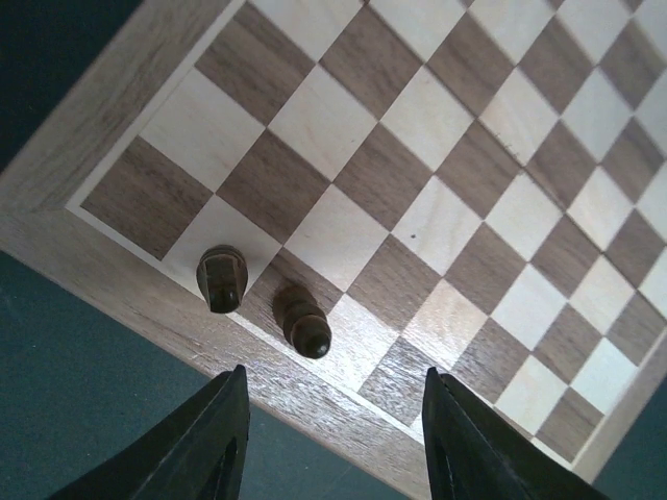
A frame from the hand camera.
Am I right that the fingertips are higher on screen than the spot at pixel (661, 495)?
yes
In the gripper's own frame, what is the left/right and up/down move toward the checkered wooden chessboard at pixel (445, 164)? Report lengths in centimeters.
right 4.2, then up 3.3
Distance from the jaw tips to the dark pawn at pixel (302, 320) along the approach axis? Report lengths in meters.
0.032
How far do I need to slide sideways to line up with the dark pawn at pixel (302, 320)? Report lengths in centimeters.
left 1.1
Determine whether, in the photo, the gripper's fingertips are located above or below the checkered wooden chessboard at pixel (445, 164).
below
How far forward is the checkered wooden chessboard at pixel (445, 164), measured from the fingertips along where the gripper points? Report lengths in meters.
0.092
